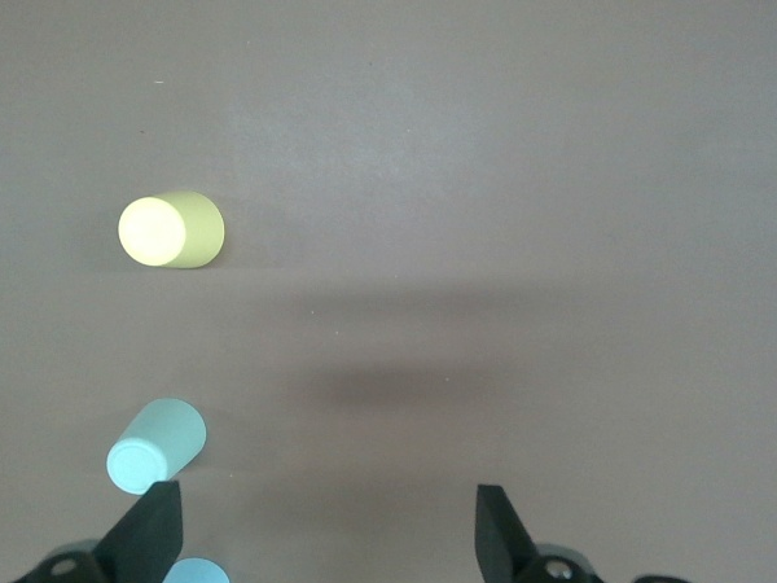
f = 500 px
Which side should I shove the light blue cup near <163, 437> from, left or right, so it slides out of the frame across the more distant side edge?
Answer: left
Seen from the wrist camera, if the arm fetches the light blue cup near <163, 437> and brings it back to the gripper's starting point, is the trip back a move to the left?
Answer: no
Sorting the yellow cup near <170, 229> and the light blue cup near <163, 437> by pixel row counted from the top, largest first, which ends up first in the list: the light blue cup near <163, 437> or the yellow cup near <170, 229>?
Answer: the light blue cup
If you convert top-origin pixel y to y-up coordinates using y' = height - y, which has the larger y', the light blue cup near <163, 437> or the yellow cup near <170, 229>?
Answer: the yellow cup
